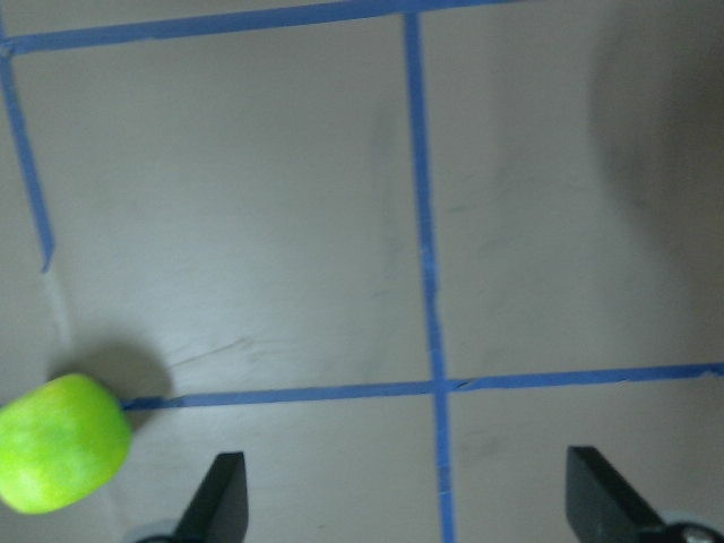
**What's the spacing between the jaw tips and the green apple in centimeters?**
23.7

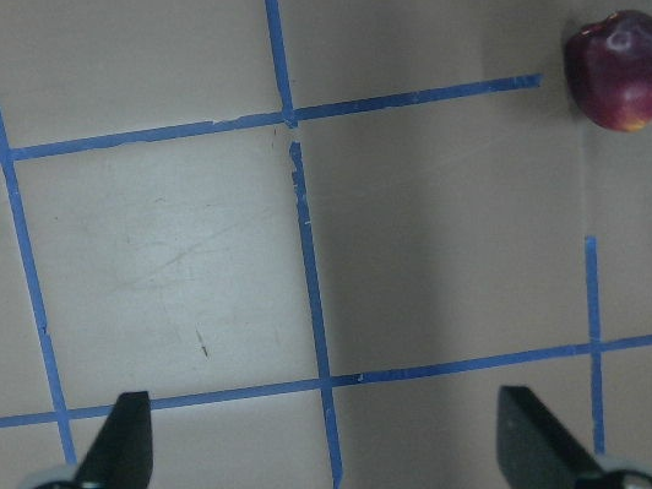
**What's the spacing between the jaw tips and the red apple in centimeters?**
36.2

